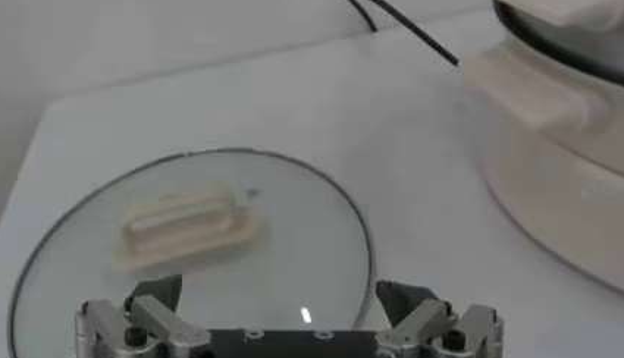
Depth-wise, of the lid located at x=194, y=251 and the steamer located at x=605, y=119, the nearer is the steamer.
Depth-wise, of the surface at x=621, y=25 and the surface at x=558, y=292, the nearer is the surface at x=621, y=25.
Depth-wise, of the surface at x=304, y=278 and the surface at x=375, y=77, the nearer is the surface at x=304, y=278.
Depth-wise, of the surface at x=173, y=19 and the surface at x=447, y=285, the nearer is the surface at x=447, y=285.
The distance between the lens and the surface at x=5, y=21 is 53.9 centimetres.
